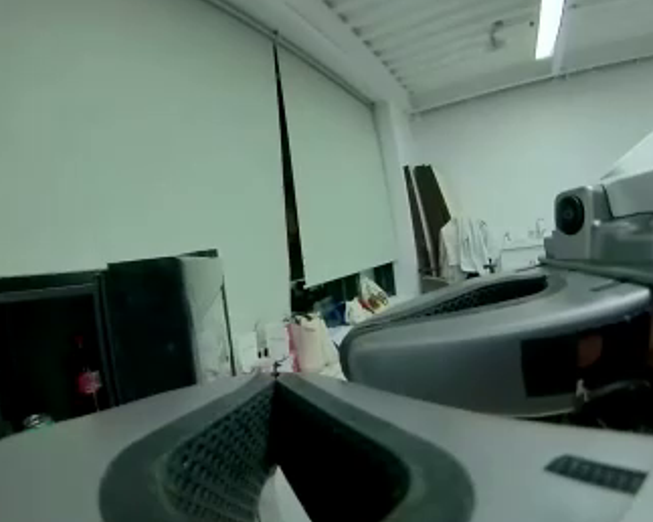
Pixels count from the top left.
<question>What's the distance to the point at (366, 166) from the camera position?</question>
<answer>The depth is 3.07 m.</answer>
<question>Relative to the camera, is the point at (23, 77) nearer than the point at (352, 318)? Write 1 for yes and 0 for no.</question>
<answer>1</answer>
<question>Compute the depth of the point at (110, 245) in camera coordinates.</question>
<answer>About 0.96 m.</answer>
